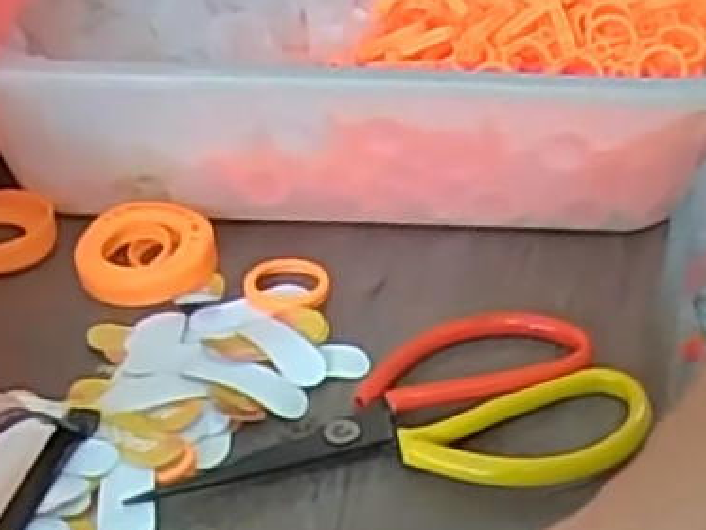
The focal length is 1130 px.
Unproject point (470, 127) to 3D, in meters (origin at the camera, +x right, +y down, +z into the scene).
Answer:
(0.048, -0.056, 0.457)

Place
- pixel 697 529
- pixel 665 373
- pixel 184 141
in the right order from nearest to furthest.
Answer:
pixel 697 529, pixel 665 373, pixel 184 141

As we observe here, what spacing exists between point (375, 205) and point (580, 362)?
13.1 cm

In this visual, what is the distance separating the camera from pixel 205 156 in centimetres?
48.0

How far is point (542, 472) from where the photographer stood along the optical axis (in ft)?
1.22

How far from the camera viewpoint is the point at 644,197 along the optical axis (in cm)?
48.2

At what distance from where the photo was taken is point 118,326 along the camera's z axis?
44.9 cm

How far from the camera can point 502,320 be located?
0.44 meters

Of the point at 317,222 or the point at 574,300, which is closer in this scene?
the point at 574,300

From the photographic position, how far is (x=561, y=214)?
49.1 cm

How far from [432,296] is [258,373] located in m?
0.09

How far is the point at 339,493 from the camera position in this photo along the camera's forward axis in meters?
0.38

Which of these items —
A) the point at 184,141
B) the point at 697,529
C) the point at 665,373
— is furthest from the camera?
the point at 184,141

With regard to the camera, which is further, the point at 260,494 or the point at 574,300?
the point at 574,300

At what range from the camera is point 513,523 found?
36.2 cm

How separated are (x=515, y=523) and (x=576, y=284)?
0.14 meters

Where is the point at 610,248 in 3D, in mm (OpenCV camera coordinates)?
(114, -7, 497)

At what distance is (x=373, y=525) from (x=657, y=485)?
135 millimetres

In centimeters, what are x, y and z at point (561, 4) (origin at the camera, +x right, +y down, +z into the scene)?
(9.7, -12.2, 51.9)

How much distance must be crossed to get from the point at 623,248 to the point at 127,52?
0.25 m

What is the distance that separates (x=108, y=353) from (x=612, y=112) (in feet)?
0.71

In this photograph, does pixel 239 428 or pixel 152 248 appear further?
pixel 152 248

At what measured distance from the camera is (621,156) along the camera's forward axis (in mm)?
458
